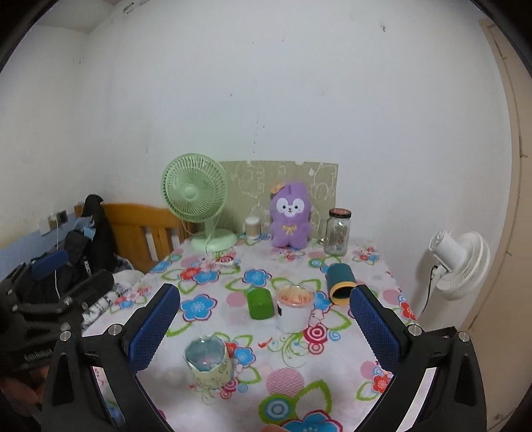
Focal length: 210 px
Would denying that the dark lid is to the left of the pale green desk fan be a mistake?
no

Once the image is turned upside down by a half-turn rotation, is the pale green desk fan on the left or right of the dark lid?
right

